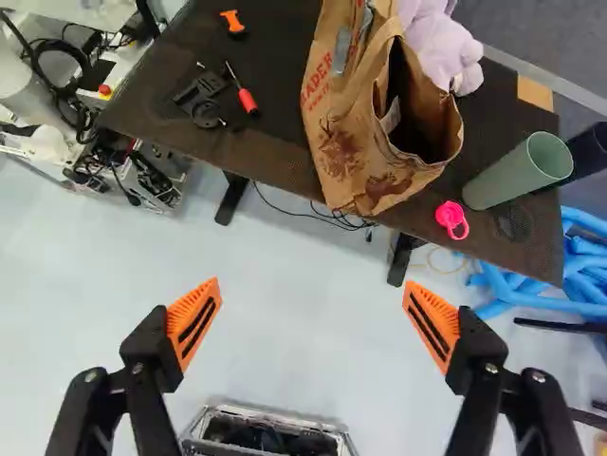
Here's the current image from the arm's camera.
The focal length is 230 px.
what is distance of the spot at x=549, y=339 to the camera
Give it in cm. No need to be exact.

~113 centimeters

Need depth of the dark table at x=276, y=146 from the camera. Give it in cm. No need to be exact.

~52 centimeters

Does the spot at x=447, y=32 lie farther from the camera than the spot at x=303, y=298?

No

